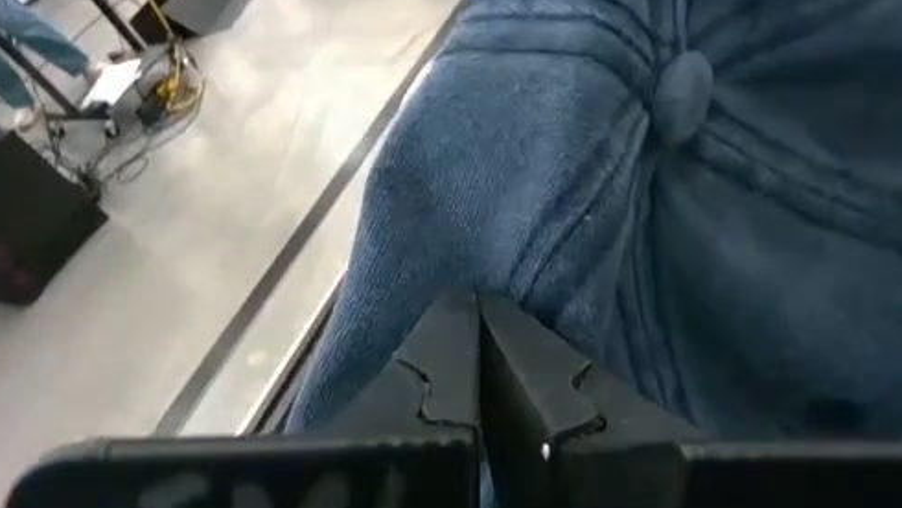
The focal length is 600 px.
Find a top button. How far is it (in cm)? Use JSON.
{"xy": [683, 92], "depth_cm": 11.6}
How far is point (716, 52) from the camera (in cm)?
12.0
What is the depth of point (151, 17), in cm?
312.5
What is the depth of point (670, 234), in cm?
11.7
